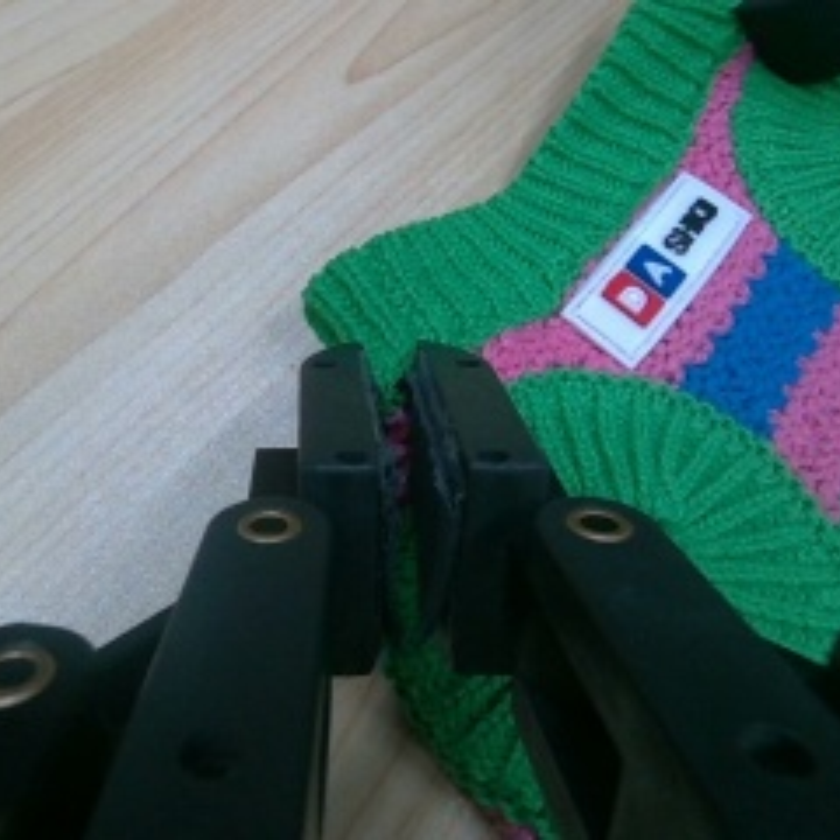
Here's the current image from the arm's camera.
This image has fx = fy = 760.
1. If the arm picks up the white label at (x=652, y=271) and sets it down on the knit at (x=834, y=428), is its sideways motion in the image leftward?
no
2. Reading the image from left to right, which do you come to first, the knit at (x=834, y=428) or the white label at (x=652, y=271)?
the white label
